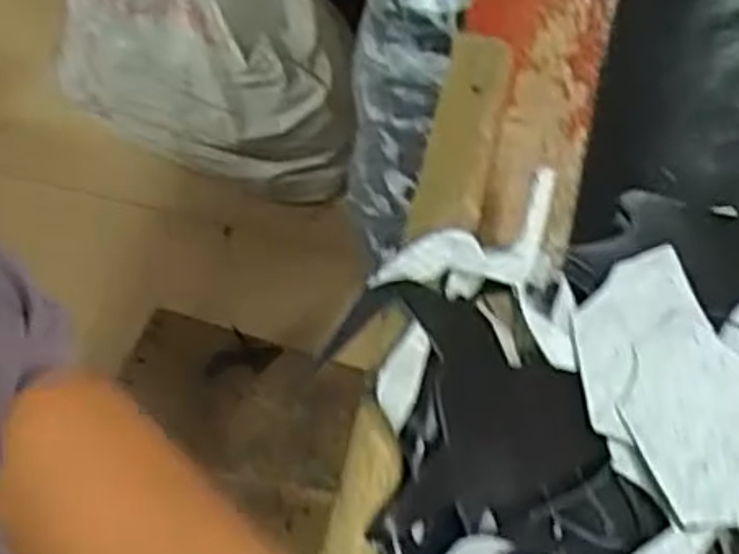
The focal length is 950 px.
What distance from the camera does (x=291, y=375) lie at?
4.939ft

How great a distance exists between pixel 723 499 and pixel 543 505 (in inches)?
3.91

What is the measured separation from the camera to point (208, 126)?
5.349 ft

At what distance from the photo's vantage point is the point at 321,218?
5.996 ft

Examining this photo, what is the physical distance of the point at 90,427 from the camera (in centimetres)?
35.2

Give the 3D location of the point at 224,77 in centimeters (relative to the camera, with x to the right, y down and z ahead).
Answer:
(-23.0, -31.8, 156.6)

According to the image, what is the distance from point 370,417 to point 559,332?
13.6cm

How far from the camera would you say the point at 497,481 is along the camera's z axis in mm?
490

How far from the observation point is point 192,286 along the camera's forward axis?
6.094ft

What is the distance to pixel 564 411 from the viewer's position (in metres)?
0.522

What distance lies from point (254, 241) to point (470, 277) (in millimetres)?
1318

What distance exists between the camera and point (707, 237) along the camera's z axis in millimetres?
624

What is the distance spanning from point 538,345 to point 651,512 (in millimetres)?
113

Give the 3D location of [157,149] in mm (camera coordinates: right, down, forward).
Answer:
(-385, -230, 1782)

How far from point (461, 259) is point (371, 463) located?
0.130m

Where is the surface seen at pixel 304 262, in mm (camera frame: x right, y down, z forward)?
(-120, -25, 1829)

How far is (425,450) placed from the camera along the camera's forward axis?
0.486 m
